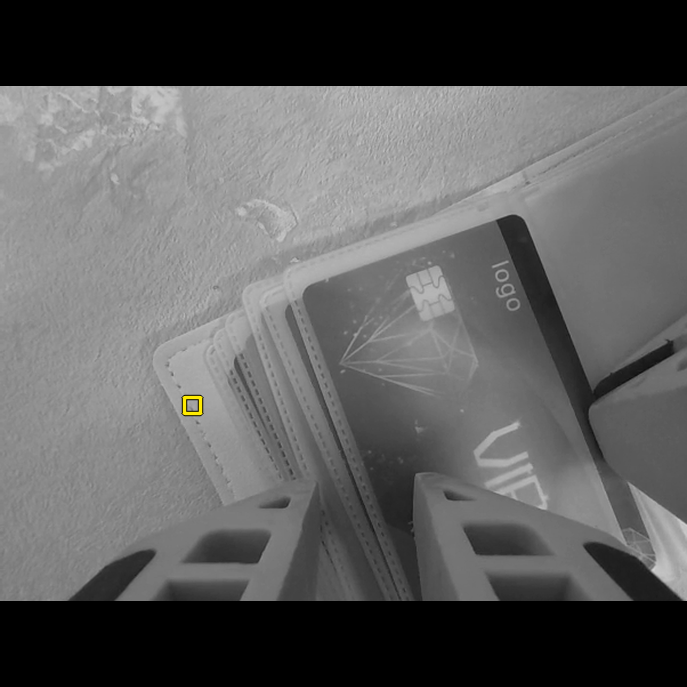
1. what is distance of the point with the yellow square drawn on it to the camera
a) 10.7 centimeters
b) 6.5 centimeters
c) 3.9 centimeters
a) 10.7 centimeters
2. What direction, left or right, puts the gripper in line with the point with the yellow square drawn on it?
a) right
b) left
b) left
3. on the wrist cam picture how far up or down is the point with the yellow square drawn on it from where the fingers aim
Up 1.0 centimeters
